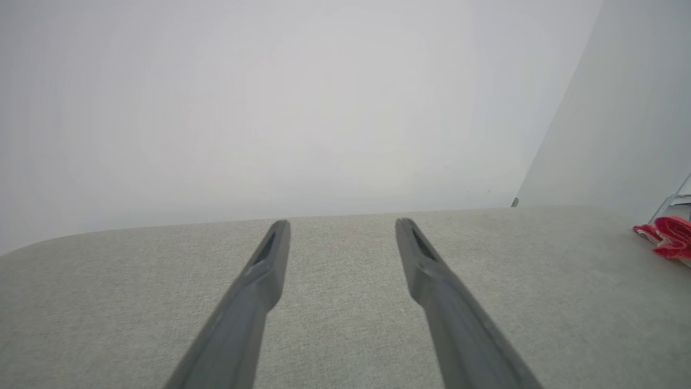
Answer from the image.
[request] Calculate the distance from the surface at (332, 335) to the surface at (333, 30). No need to be exact.
[reply] 16 inches.
[request] Compare the surface at (333, 30) with the surface at (332, 335): which one is closer to the camera?
[reply] The surface at (332, 335).
[request] Is the surface at (340, 332) less than 13 inches from the camera? Return a boolean.
[reply] True
[request] how far away is the surface at (434, 142) from the camera in this shot
No need to be exact.
[reply] 22 inches.
